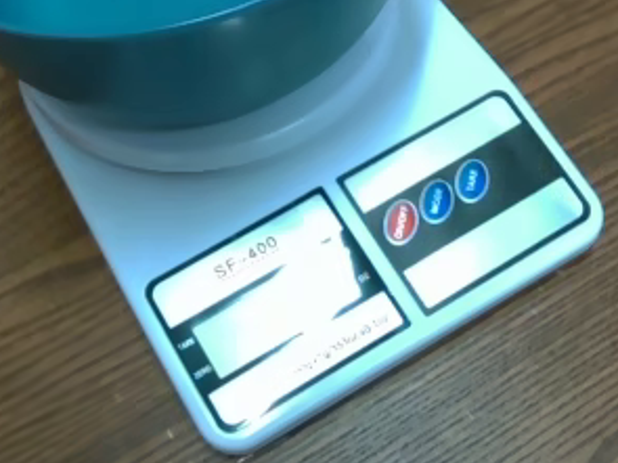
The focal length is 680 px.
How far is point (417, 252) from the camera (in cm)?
22.3
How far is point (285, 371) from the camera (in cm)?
21.3
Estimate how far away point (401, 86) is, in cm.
23.9
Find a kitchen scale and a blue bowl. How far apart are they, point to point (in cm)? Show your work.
Kitchen scale: pixel (321, 227), depth ≈ 22.5 cm
Blue bowl: pixel (166, 28), depth ≈ 15.2 cm
Offset in the image plane ≈ 4.9 cm
Depth offset = 22.5 − 15.2 = 7.3 cm
Total distance = √(offset in the image plane² + depth offset²) = √(4.9² + 7.3²) = 8.8 cm
